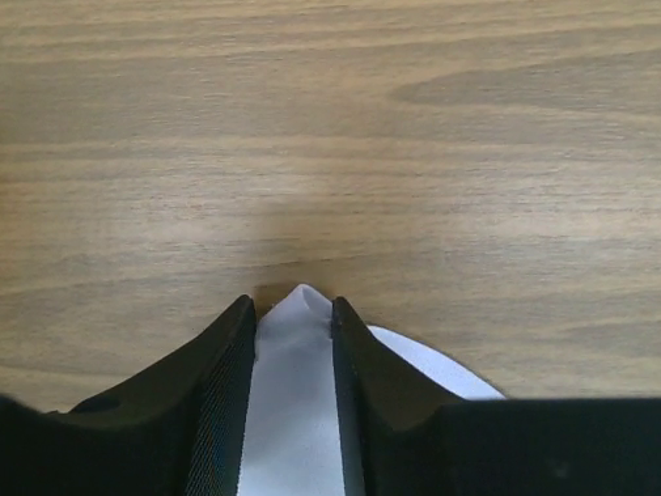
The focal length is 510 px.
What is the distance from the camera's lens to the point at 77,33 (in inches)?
5.70

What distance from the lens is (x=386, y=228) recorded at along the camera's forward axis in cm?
15.1

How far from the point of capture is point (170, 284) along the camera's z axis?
15.4cm

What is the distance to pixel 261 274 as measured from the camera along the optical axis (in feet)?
0.502

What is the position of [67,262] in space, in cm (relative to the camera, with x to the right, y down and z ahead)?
(-8.1, 0.4, 15.4)

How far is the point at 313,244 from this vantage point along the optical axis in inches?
5.97

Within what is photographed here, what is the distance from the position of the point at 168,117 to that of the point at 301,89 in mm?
40

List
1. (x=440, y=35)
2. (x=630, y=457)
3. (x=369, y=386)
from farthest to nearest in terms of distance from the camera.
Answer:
(x=440, y=35)
(x=369, y=386)
(x=630, y=457)

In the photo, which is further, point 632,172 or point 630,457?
point 632,172

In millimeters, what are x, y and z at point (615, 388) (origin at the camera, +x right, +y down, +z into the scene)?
(85, 42, 156)

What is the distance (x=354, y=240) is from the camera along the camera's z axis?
0.496 ft

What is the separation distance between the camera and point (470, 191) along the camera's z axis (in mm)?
149

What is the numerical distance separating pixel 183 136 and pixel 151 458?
0.112 metres

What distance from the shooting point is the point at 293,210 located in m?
0.150

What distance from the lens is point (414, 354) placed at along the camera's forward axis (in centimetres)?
15.4

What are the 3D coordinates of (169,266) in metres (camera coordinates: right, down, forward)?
(-0.049, 0.006, 0.153)

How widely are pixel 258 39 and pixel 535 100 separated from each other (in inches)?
3.17

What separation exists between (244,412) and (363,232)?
6.2 centimetres

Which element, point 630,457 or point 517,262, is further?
point 517,262

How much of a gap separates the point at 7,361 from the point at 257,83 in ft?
0.385

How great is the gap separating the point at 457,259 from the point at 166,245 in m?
0.086

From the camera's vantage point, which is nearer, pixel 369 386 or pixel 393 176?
pixel 369 386

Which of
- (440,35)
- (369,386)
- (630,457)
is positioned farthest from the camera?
(440,35)
